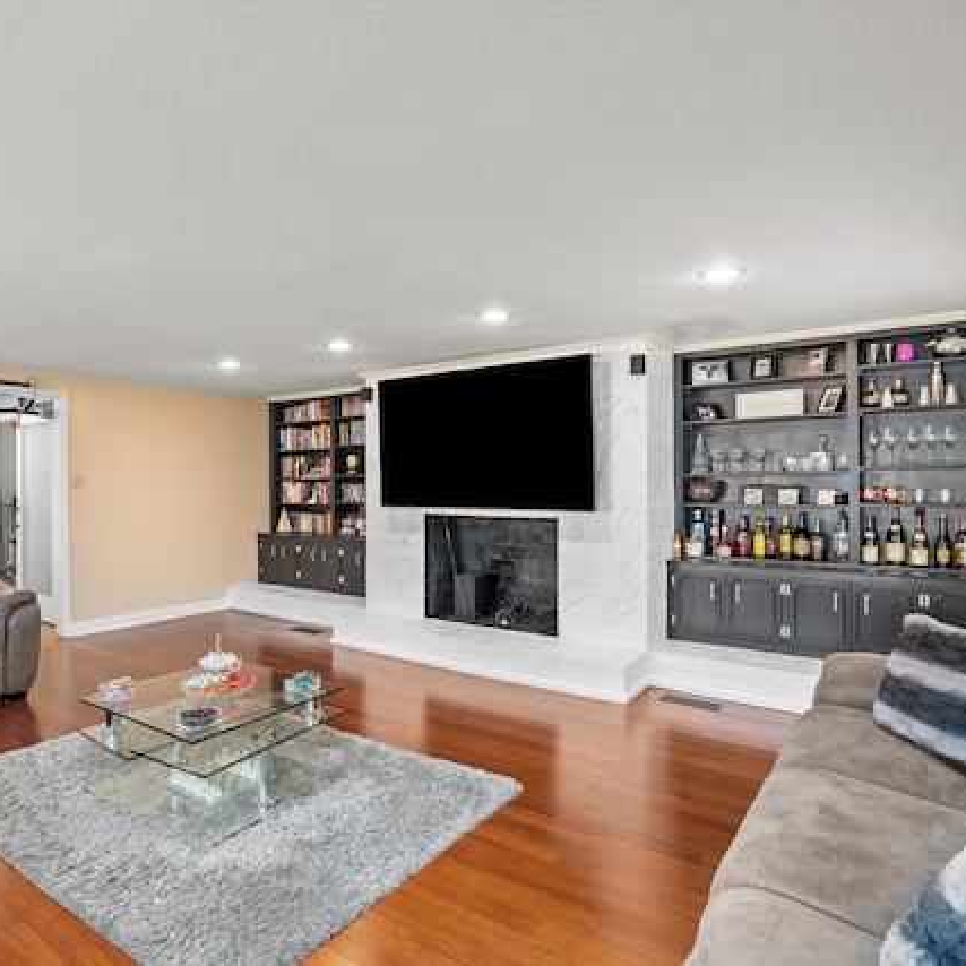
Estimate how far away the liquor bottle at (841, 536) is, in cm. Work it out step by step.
Edges: (840, 510), (840, 563)
True span ≈ 35.6 cm
Apparent span = 563 - 510 = 53 px
Focal length ≈ 690 px
Distance from the camera = focal length · true span / apparent span = 690 · 35.6 / 53 = 463.5 cm
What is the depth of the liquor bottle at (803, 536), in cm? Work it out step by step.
Edges: (801, 511), (801, 560)
True span ≈ 34.0 cm
Apparent span = 560 - 511 = 49 px
Distance from the camera = focal length · true span / apparent span = 690 · 34.0 / 49 = 478.8 cm
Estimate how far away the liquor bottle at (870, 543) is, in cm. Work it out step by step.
Edges: (870, 514), (870, 565)
True span ≈ 33.9 cm
Apparent span = 565 - 514 = 51 px
Distance from the camera = focal length · true span / apparent span = 690 · 33.9 / 51 = 458.6 cm
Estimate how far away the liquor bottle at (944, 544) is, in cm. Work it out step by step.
Edges: (943, 513), (943, 568)
True span ≈ 35.2 cm
Apparent span = 568 - 513 = 55 px
Distance from the camera = focal length · true span / apparent span = 690 · 35.2 / 55 = 441.6 cm
